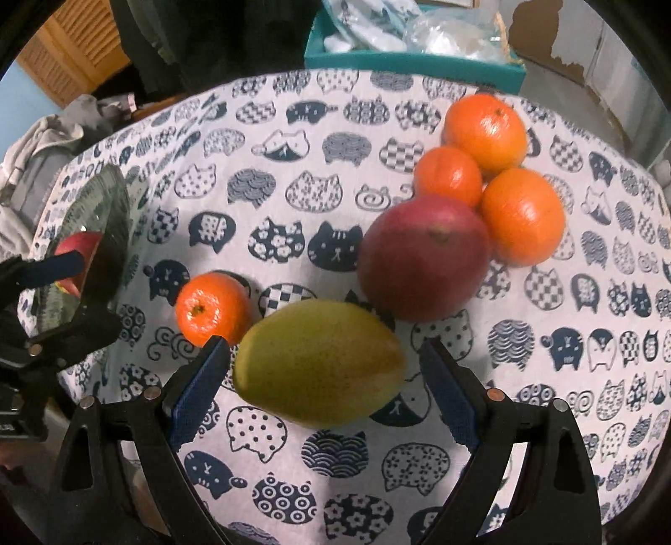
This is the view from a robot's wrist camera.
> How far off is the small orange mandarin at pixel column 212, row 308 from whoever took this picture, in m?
0.127 metres
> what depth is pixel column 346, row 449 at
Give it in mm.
128 millimetres
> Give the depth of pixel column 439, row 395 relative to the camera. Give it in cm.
8.5 centimetres
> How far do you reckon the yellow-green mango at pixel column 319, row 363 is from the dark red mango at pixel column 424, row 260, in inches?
2.5 inches
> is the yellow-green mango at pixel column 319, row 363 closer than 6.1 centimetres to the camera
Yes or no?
No
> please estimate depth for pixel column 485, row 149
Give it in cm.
13.3 centimetres
